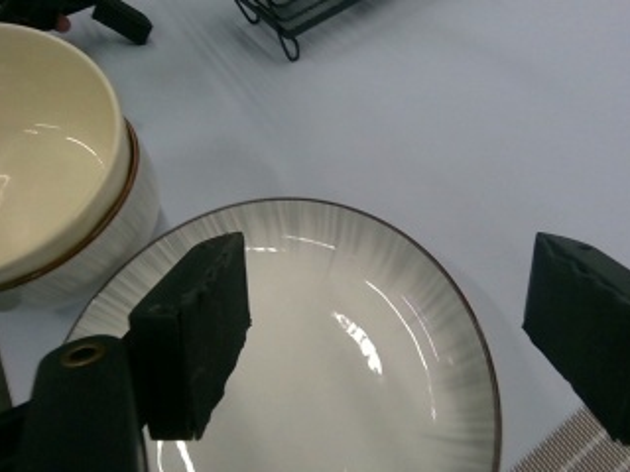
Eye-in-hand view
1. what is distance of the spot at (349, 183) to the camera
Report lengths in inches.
~10.3 inches
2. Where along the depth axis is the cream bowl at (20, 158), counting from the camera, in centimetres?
~23.7 centimetres
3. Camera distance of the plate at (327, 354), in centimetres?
~19.9 centimetres
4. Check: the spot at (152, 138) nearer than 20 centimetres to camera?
no
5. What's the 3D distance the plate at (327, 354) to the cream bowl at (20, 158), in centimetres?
~19.1 centimetres
